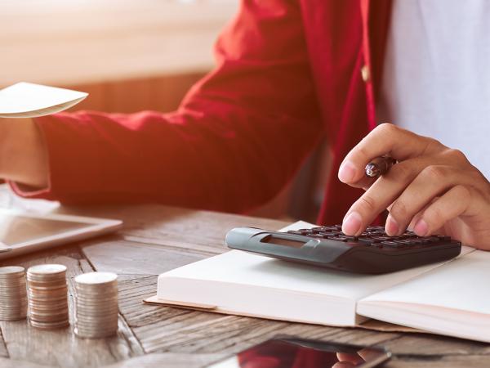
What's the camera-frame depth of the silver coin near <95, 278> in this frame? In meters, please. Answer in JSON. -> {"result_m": 0.696}
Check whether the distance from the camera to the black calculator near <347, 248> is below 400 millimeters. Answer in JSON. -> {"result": false}
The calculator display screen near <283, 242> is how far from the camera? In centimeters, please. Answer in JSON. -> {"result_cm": 75.7}
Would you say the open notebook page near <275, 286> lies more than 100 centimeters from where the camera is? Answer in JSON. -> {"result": false}
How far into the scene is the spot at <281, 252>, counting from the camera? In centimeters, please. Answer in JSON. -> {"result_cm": 74.6}
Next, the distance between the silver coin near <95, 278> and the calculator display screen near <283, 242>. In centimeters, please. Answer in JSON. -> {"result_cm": 12.6}
